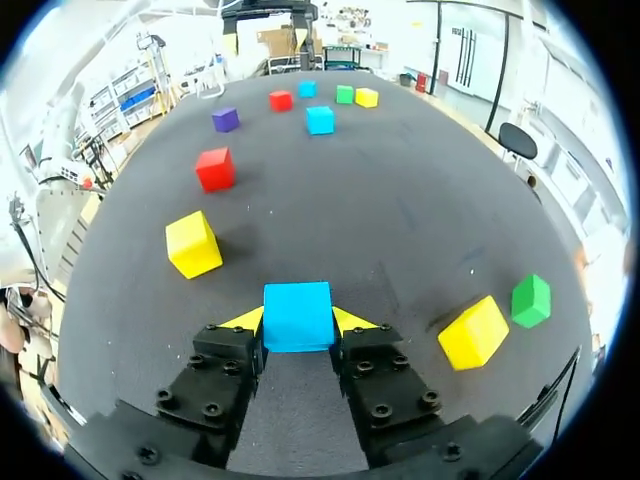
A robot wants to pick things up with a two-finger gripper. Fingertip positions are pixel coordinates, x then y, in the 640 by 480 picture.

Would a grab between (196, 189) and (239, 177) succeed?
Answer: Yes

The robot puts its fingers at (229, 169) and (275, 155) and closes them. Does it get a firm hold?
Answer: No

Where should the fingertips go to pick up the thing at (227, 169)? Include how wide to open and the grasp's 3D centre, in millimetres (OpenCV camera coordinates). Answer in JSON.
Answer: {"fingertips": [[195, 181], [243, 170]], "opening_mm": 53, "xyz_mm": [-88, -57, 196]}

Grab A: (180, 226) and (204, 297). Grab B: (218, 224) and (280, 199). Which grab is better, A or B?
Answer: A

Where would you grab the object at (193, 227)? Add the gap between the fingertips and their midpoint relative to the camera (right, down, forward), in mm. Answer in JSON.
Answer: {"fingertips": [[170, 265], [230, 238]], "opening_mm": 53, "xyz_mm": [-78, 14, 141]}

